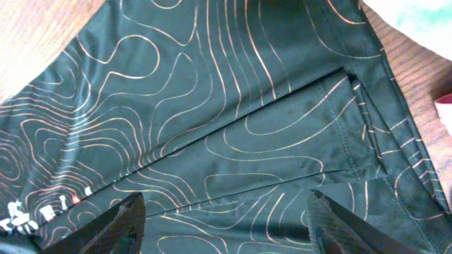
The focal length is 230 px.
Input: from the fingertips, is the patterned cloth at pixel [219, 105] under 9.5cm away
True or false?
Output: False.
